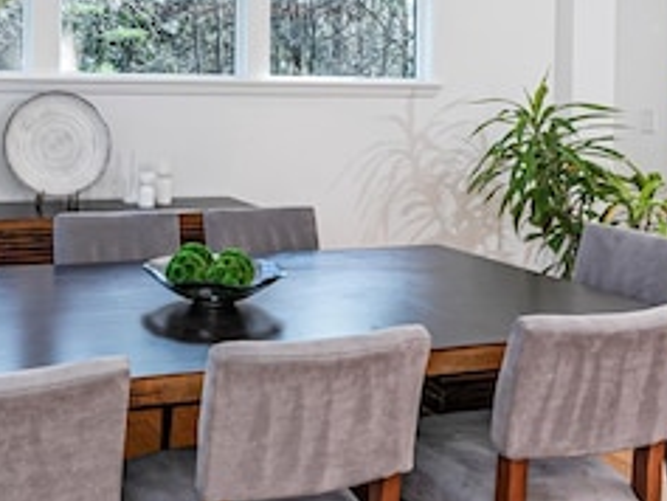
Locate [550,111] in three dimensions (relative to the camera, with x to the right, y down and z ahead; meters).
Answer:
(1.09, -0.72, 5.22)

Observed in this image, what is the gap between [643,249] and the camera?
306cm

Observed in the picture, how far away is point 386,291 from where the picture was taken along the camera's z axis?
2.75 m

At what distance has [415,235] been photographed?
5.44m

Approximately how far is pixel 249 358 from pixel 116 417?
0.26 m

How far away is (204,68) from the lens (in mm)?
4833

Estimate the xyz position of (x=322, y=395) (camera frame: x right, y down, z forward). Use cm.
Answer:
(-3, 26, 173)

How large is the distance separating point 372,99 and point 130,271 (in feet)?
8.48

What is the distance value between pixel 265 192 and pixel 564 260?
1602 mm

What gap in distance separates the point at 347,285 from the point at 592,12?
3576 millimetres

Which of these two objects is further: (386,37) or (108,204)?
(386,37)

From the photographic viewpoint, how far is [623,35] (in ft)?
19.1

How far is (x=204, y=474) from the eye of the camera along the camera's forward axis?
1.68m

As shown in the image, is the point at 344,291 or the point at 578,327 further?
the point at 344,291

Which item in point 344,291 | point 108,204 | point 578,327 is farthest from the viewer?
point 108,204

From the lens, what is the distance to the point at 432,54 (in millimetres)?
5389

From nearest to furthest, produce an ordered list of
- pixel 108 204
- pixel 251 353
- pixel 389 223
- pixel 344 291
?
pixel 251 353, pixel 344 291, pixel 108 204, pixel 389 223

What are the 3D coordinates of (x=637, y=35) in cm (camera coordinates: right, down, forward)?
(166, -121, 574)

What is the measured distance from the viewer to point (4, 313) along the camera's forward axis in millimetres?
2271

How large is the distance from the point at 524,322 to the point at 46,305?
119cm

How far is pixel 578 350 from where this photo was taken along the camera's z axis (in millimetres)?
1983

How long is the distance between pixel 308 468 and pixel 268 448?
10cm
